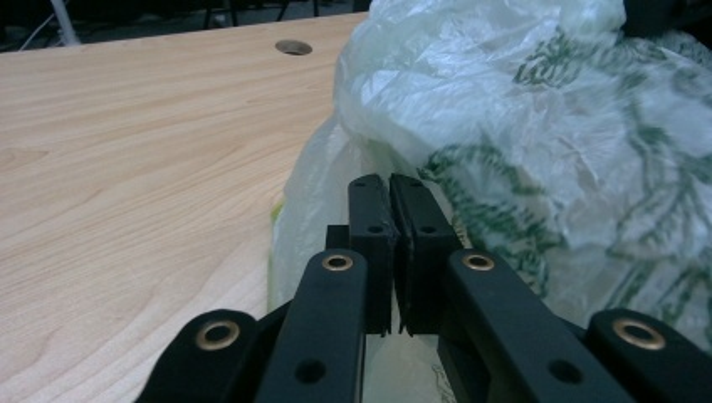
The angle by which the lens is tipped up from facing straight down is 46°.
